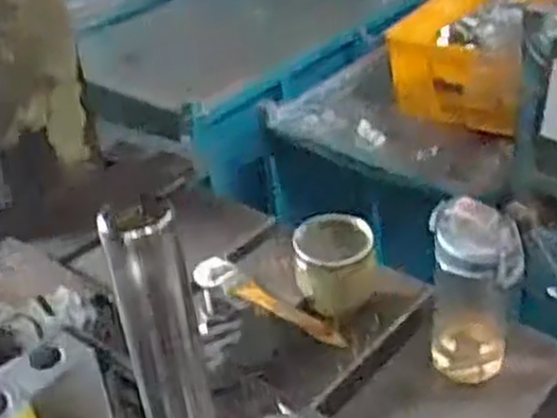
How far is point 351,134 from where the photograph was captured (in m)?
2.326

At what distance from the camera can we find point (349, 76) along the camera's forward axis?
95.57 inches

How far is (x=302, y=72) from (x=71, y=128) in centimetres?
148.8

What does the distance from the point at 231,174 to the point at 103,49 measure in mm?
637

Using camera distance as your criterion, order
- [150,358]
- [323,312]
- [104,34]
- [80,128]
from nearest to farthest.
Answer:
[150,358], [323,312], [80,128], [104,34]

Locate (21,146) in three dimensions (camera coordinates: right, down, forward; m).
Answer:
(-0.348, -0.084, 1.117)

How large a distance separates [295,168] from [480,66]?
1.817 ft

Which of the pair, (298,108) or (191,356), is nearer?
(191,356)

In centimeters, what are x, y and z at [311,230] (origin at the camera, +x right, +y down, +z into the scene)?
(3.4, 2.2, 84.6)

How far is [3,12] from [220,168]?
4.384ft

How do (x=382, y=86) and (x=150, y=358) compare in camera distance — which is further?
(x=382, y=86)

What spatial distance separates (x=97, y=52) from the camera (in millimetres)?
2584

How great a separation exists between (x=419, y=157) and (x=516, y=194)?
38.7cm

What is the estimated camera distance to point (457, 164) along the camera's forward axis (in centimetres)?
209.3

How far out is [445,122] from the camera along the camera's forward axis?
6.940 feet

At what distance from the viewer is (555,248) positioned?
1758 millimetres

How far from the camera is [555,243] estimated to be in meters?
1.747

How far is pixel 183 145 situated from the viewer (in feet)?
7.621

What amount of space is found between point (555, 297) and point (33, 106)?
118.8cm

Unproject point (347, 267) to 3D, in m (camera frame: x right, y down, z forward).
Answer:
(0.069, 0.059, 0.826)

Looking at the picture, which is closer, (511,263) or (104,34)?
(511,263)

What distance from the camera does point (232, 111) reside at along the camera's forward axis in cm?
224.9

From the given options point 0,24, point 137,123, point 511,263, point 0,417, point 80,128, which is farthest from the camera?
point 137,123
